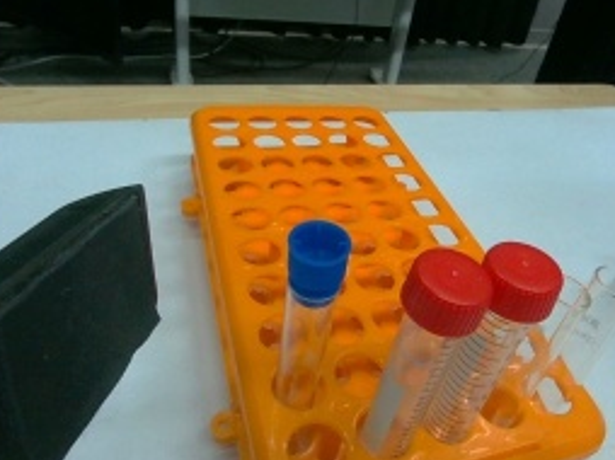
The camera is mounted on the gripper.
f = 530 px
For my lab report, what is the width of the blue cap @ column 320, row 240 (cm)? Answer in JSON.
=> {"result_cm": 1.4}
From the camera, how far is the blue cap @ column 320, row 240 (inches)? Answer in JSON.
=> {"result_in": 5.4}
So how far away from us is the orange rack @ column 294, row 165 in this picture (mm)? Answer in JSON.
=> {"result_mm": 288}
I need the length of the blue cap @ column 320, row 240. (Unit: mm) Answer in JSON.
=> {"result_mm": 22}
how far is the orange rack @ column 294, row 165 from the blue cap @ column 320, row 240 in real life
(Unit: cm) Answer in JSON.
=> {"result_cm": 15.5}
